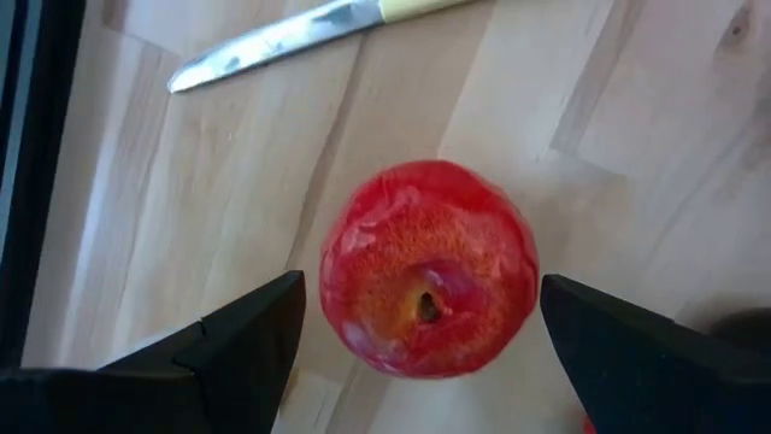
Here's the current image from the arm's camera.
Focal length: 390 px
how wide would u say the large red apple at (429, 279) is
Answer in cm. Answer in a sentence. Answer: In reality, the large red apple at (429, 279) is 6.6 cm wide.
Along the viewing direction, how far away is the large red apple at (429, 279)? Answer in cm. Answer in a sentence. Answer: Relative to the camera, the large red apple at (429, 279) sits at a depth of 11.6 cm.
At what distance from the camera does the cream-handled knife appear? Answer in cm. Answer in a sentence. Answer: Judging by eye, the cream-handled knife is 16.9 cm from the camera.
